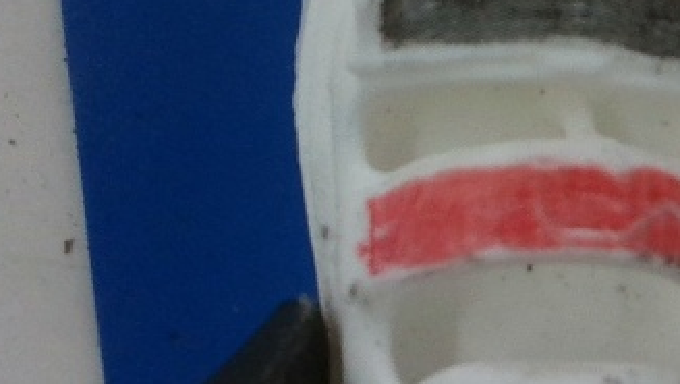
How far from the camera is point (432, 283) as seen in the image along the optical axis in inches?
3.91

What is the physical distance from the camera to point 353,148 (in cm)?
10.9

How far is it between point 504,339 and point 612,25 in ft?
0.12

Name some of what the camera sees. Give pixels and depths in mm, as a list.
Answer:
- mat (189, 28): 190 mm

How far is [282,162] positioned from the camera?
0.19 meters

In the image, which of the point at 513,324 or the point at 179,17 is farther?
the point at 179,17

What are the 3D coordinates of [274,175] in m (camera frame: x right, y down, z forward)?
(-0.013, -0.003, 0.194)

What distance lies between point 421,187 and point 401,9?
0.067ft

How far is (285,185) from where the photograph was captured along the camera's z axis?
0.639ft

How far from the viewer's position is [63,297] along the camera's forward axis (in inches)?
7.57

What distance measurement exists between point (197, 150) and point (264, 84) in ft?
0.06

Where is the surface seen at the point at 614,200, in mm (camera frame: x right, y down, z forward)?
(30, 1, 99)

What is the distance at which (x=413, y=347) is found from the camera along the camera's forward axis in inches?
3.93

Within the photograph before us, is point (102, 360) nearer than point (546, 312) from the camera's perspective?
No

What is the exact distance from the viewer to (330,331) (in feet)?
0.37

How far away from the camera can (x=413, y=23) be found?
0.10 metres
